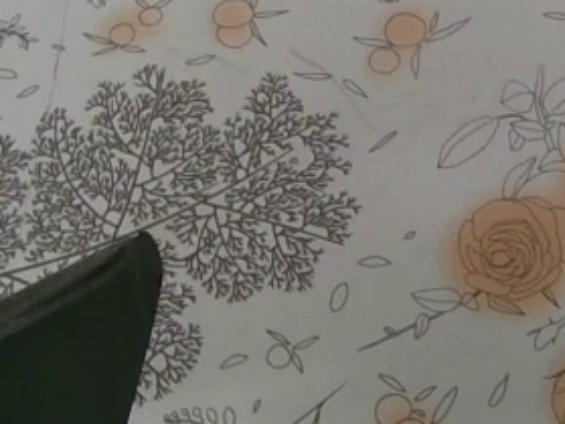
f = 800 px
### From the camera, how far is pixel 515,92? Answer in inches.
Approx. 8.2 in

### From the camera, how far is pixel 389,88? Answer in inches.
Approx. 8.3 in

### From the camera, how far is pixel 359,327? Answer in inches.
Approx. 7.7 in

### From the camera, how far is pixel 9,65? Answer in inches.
Approx. 8.8 in

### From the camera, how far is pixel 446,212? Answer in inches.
Approx. 7.9 in

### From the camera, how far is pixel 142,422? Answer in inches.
Approx. 7.7 in

